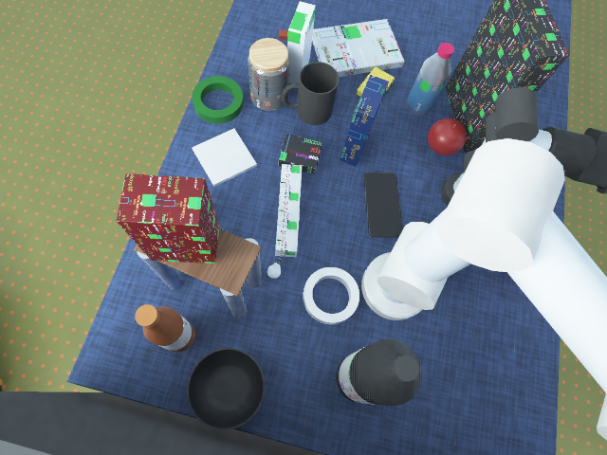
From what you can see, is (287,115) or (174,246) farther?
(287,115)

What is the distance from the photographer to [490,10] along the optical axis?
85.1 cm

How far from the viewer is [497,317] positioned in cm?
87.4

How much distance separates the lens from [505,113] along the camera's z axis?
2.233 feet

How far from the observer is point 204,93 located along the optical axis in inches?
39.78

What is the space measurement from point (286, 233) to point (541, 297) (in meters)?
0.496

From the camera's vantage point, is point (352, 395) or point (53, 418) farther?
point (352, 395)

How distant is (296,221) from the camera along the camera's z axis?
878 mm

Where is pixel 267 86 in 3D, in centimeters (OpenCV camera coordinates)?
(-7.6, -30.3, 93.0)

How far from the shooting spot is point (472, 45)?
929mm

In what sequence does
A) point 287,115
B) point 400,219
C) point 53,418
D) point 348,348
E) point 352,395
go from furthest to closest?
point 287,115, point 400,219, point 348,348, point 352,395, point 53,418

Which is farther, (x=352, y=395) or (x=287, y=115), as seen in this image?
(x=287, y=115)

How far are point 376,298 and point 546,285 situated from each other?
40.1 cm

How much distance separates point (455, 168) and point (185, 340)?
2.266 feet

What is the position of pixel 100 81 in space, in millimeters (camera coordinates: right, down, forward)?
(-979, -700, 2082)

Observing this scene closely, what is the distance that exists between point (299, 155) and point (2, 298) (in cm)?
145.0

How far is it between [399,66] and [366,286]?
1.922 feet

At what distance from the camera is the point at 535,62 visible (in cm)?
73.7

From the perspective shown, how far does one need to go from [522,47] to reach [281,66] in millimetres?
451

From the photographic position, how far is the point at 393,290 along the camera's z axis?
2.397 feet

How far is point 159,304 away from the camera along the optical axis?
83.8 centimetres

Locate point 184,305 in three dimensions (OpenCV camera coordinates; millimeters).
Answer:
(-231, 152, 841)

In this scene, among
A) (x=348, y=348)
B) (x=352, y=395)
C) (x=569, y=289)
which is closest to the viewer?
(x=569, y=289)
